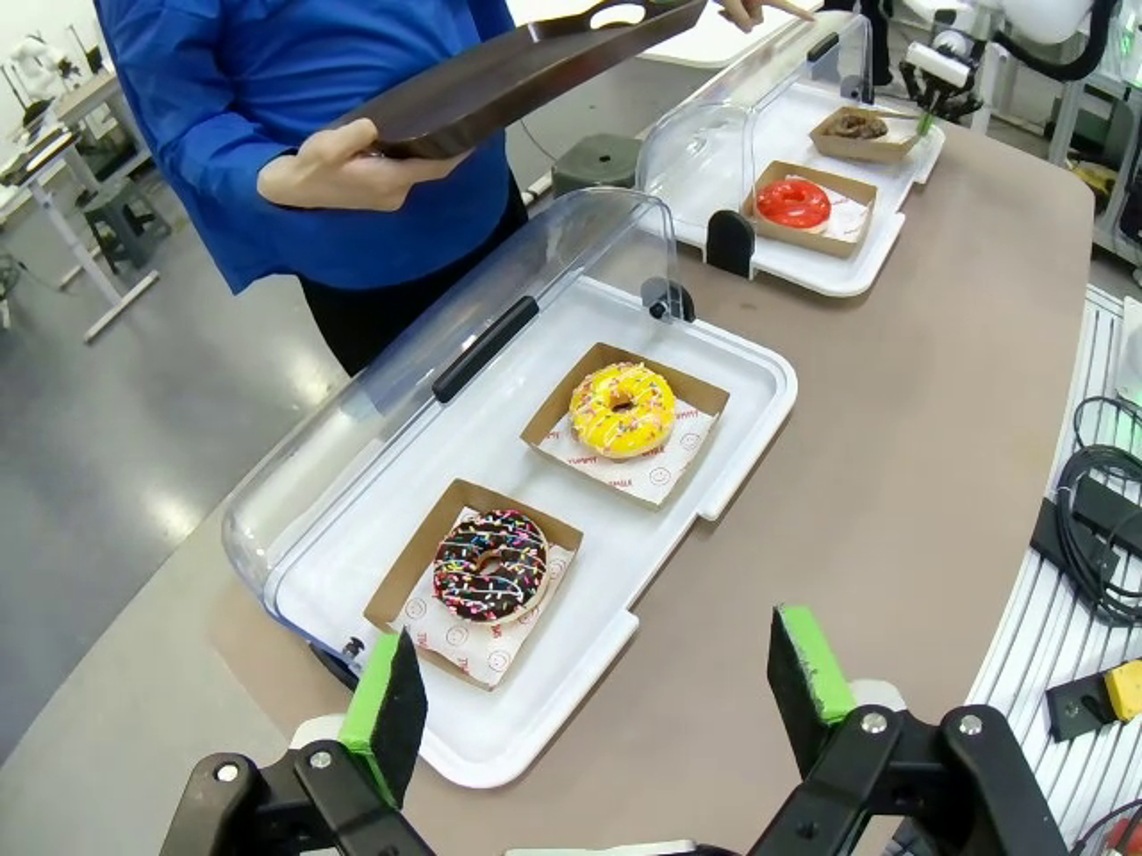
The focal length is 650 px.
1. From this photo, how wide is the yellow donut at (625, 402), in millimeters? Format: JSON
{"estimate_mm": 91}
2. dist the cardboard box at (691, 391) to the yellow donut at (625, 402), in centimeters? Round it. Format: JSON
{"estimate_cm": 6}
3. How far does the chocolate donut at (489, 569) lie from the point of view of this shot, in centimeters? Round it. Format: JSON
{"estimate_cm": 49}
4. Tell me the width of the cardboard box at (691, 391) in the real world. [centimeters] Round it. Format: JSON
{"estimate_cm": 14}
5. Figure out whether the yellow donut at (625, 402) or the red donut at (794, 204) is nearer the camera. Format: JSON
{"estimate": "yellow donut"}
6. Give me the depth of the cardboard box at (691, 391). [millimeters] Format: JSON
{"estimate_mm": 578}
